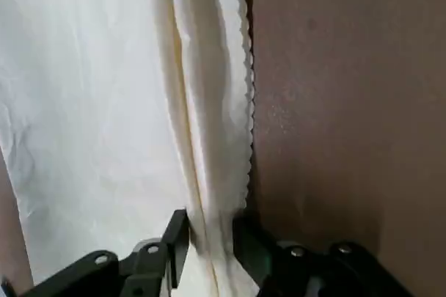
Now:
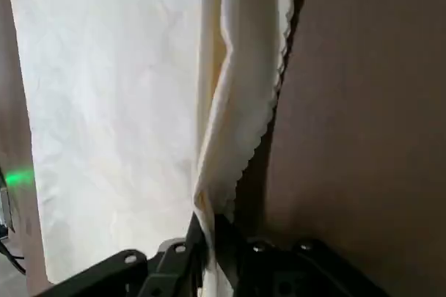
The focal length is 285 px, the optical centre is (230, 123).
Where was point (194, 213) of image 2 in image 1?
moved
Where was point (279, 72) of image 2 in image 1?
moved
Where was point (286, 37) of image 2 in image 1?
moved
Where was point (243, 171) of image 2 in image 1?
moved
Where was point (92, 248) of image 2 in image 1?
out of view
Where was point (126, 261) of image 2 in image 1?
on the gripper
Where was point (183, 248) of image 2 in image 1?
on the gripper
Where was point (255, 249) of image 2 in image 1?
on the gripper
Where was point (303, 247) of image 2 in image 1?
on the gripper
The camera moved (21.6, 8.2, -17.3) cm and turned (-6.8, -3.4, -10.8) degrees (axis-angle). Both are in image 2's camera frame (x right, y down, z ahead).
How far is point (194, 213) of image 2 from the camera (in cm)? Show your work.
Same point in image 1: it moved, so can't triangulate
Estimated depth ≈ 14.1 cm
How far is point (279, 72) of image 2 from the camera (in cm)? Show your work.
Same point in image 1: it moved, so can't triangulate
Estimated depth ≈ 10.5 cm
